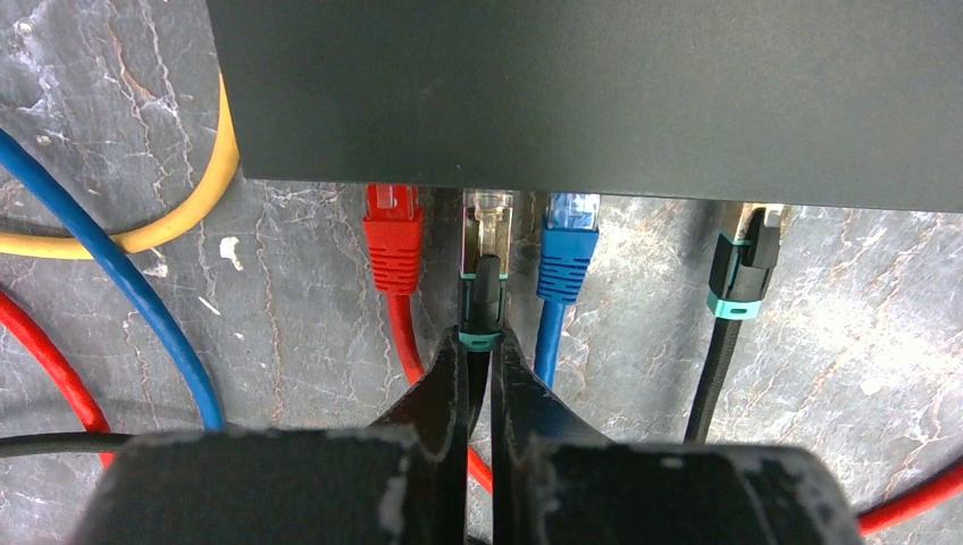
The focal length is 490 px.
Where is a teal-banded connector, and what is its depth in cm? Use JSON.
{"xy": [753, 220], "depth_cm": 11.4}
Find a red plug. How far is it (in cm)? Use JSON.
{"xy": [392, 218], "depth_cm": 11.7}
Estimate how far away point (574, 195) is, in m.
0.113
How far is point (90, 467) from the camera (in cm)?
19.1
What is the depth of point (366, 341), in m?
0.156
